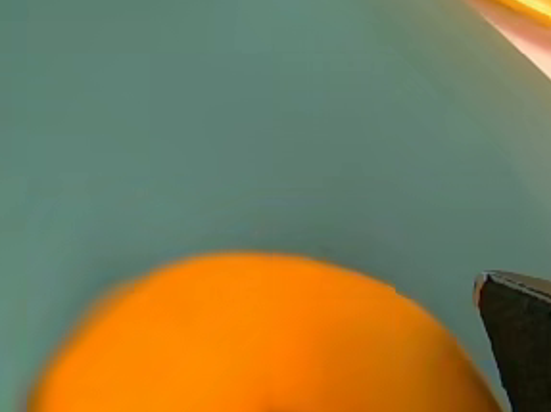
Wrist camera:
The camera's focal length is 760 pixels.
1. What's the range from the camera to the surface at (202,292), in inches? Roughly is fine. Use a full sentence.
The surface at (202,292) appears at a camera distance of 4 in.
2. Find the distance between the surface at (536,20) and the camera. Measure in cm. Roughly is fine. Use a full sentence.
The surface at (536,20) has a depth from the camera of 21 cm.
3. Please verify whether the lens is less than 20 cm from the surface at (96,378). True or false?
true
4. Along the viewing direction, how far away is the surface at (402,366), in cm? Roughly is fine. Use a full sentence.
From the lens, the surface at (402,366) is about 10 cm away.
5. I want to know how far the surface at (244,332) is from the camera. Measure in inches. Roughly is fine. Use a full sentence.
Relative to the camera, the surface at (244,332) sits at a depth of 4 in.
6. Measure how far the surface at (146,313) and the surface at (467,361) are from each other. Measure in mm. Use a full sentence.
The straight-line distance between the surface at (146,313) and the surface at (467,361) is 42 mm.
